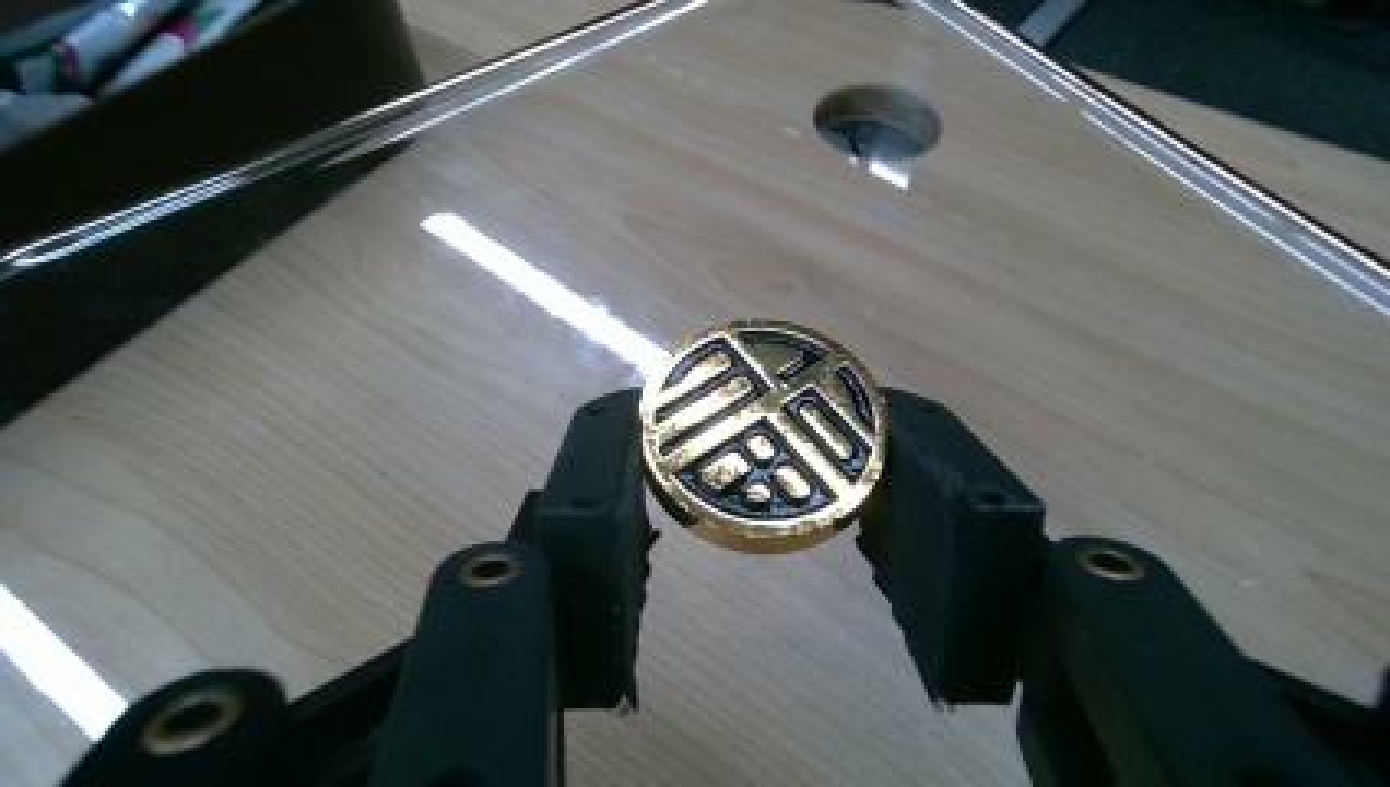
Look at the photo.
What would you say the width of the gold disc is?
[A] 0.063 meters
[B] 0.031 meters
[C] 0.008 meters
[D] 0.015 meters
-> B
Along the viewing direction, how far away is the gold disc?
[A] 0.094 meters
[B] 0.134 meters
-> A
